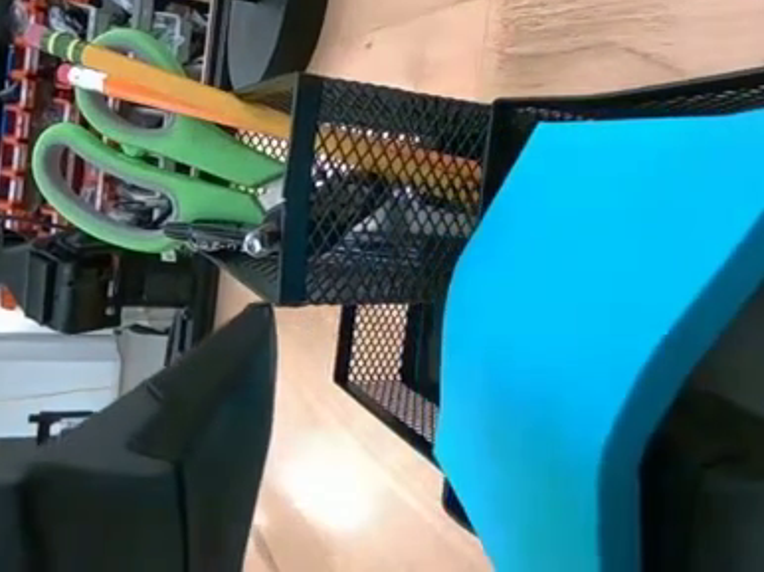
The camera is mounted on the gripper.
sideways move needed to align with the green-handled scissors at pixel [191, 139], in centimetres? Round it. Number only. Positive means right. -6
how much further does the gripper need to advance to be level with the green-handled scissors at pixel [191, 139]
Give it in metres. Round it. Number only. 0.12
